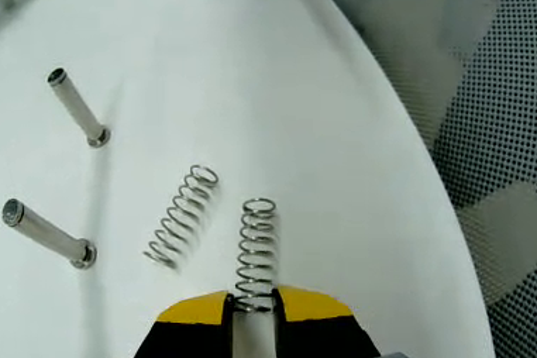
Operator: Hey, how wide's the spring at <255, 271>? Reply in plain English.
Robot: I'd say 1.6 cm.
Operator: Which has the lower depth value, the spring at <255, 271> or the bare metal pin at <17, 214>? Reply in plain English.
Robot: The bare metal pin, by the look of it.
Operator: how far apart the spring at <255, 271> and the bare metal pin at <17, 214>
Reply in plain English.
Robot: Around 10.7 cm, point to point.
